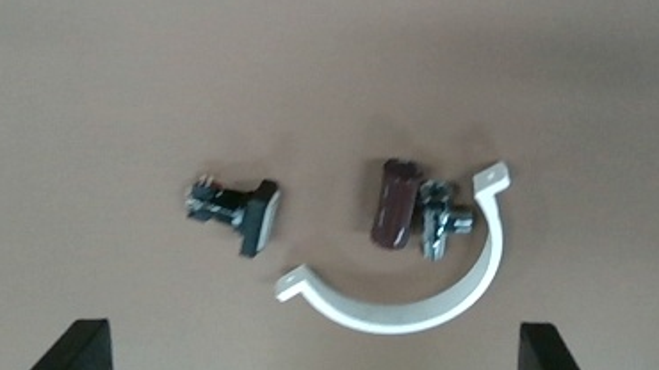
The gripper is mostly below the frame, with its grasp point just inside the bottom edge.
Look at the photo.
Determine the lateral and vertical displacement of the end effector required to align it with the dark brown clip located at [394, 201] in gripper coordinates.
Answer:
right by 0.036m; down by 0.040m
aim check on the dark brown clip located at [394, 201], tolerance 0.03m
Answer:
nope
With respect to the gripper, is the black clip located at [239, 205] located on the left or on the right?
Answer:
left
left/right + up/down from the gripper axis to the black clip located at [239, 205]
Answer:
left by 0.077m; down by 0.045m
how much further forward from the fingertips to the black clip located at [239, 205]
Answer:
0.339m
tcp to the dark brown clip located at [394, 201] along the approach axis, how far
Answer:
0.329m
